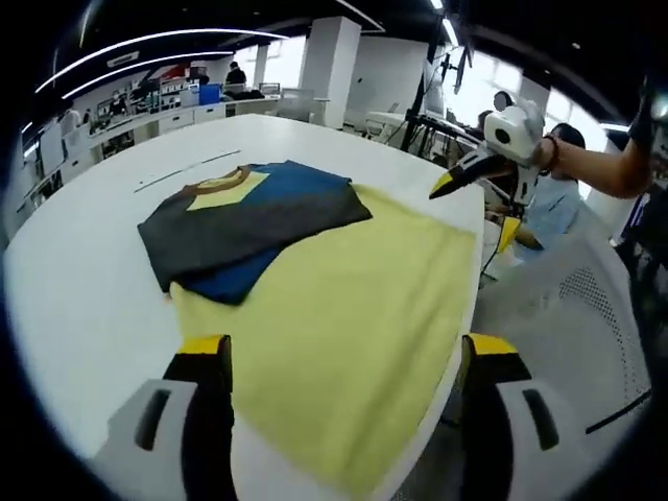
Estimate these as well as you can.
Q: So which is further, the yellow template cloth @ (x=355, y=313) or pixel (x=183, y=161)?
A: Pixel (x=183, y=161).
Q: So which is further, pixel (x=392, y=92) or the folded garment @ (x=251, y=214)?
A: Pixel (x=392, y=92).
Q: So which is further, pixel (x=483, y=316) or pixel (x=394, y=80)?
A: Pixel (x=394, y=80).
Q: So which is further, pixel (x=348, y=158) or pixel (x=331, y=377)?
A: Pixel (x=348, y=158).
